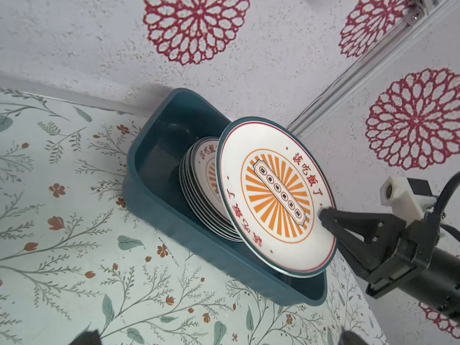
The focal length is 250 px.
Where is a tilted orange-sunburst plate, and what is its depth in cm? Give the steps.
Pixel: (276, 193)
Endpoints: (235, 121), (320, 272)
Apparent size = sqrt((320 - 235)^2 + (272 - 121)^2) = 173 px
True size ≈ 18.4 cm
Depth = focal length * true size / apparent size = 250 * 18.4 / 173 = 26.6 cm
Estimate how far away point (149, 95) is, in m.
0.47
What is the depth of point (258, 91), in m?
0.59
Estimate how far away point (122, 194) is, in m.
0.33
